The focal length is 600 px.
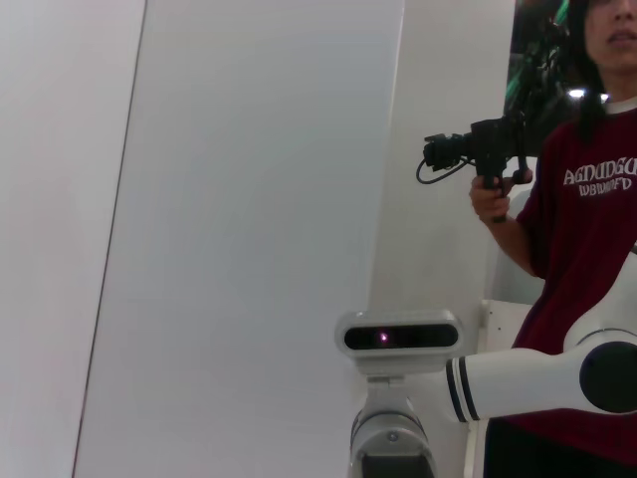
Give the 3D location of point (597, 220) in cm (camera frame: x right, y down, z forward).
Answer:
(47.7, -3.5, 102.2)

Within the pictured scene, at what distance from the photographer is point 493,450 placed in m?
1.053

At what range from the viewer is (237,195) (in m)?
0.894

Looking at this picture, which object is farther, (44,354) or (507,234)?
(507,234)

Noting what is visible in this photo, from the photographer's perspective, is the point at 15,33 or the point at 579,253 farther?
the point at 579,253

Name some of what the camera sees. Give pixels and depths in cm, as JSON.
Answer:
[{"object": "person", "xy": [586, 249], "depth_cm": 102.0}]

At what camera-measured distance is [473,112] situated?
6.452 ft

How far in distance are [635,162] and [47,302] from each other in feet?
2.980

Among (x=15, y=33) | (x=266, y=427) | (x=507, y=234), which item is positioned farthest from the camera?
(x=507, y=234)

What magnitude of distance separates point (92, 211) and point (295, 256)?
28.7cm

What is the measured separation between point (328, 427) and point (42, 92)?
1.844ft

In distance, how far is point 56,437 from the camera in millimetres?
814

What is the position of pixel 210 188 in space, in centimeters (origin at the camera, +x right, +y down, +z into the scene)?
(-15.0, -7.8, 89.7)

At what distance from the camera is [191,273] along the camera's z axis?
0.884 meters

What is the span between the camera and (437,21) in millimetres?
2006

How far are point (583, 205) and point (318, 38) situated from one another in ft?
1.760

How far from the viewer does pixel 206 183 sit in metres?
0.898

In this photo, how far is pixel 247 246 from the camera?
34.81 inches
